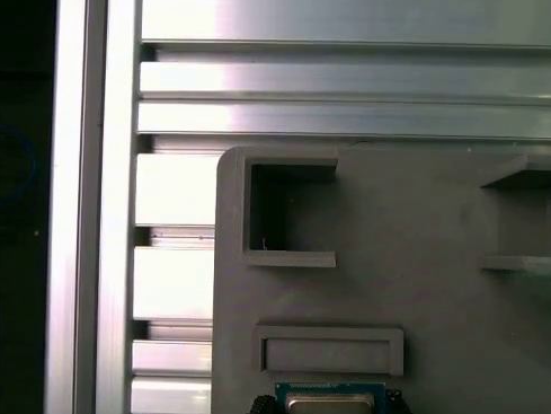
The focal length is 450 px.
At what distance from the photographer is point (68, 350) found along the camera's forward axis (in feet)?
0.621

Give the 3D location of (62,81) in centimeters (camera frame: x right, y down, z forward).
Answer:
(-9.1, -5.4, 20.1)

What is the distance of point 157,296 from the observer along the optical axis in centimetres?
19.0

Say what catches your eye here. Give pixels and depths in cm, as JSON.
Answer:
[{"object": "shallow rectangular pocket", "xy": [330, 352], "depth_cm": 16.6}]

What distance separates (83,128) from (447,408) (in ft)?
0.629

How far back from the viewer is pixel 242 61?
0.198 m

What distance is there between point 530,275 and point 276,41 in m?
0.144

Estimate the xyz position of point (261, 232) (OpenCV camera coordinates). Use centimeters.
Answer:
(-0.5, 1.0, 16.6)

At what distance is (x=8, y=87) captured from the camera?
1.119m

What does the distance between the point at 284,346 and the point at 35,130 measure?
3.685 feet

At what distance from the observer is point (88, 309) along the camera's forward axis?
19.2cm

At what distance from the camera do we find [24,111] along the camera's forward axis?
111.1cm

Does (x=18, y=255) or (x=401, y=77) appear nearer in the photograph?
(x=401, y=77)

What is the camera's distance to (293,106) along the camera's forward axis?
193 mm

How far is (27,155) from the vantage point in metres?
1.101

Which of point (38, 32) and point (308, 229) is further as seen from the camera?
point (38, 32)

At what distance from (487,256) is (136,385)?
15.4cm

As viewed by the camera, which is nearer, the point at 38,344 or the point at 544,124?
the point at 544,124
